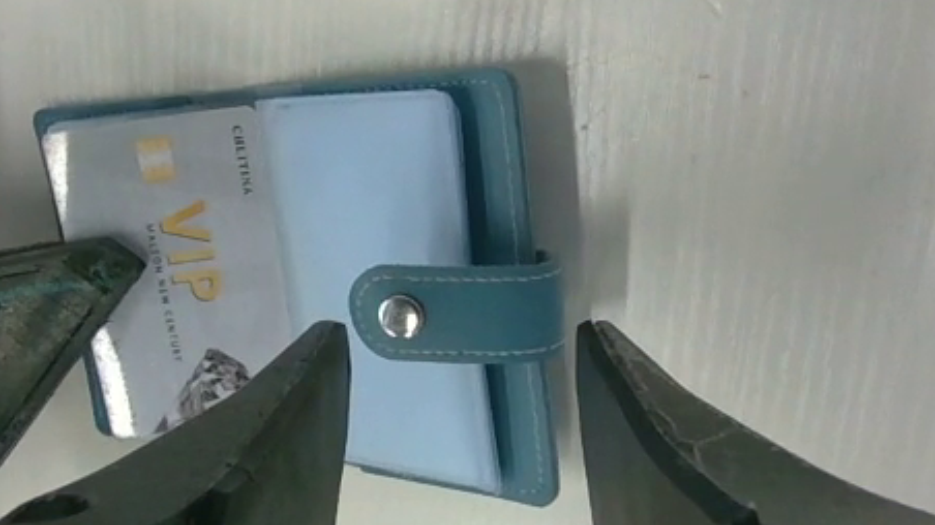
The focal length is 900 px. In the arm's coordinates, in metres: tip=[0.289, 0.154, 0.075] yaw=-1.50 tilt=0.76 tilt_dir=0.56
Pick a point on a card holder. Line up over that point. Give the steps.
Card holder: pixel (489, 300)
Going straight down, the gripper lands at: (542, 274)
Gap right in the picture ≈ -0.009 m
Gap up in the picture ≈ -0.005 m
Picture right, in the arm's axes = (cos(yaw), sin(yaw)) = (cos(-1.50), sin(-1.50)) = (0.071, -0.997)
Picture up, in the arm's axes = (-sin(yaw), cos(yaw)) = (0.997, 0.071)
Move = gap right × picture right + gap up × picture up = -0.009 × (0.071, -0.997) + (-0.005) × (0.997, 0.071) = (-0.006, 0.009) m
Goal = tip + move = (0.289, 0.154) + (-0.006, 0.009) = (0.283, 0.163) m
Length of the move = √((-0.006)² + 0.009²) = 0.011 m
Lined up before the move (within 0.02 m)? 0.011 < 0.02, so yes
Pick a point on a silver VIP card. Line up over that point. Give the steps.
Silver VIP card: pixel (160, 176)
Going straight down, the gripper lands at: (542, 274)
Gap right in the picture ≈ -0.110 m
Gap up in the picture ≈ 0.012 m
Picture right, in the arm's axes = (cos(yaw), sin(yaw)) = (cos(-1.50), sin(-1.50)) = (0.071, -0.997)
Picture up, in the arm's axes = (-sin(yaw), cos(yaw)) = (0.997, 0.071)
Move = gap right × picture right + gap up × picture up = -0.110 × (0.071, -0.997) + 0.012 × (0.997, 0.071) = (0.004, 0.111) m
Goal = tip + move = (0.289, 0.154) + (0.004, 0.111) = (0.293, 0.265) m
Length of the move = √(0.004² + 0.111²) = 0.111 m
Lined up before the move (within 0.02 m)? 0.111 ≥ 0.02, so no
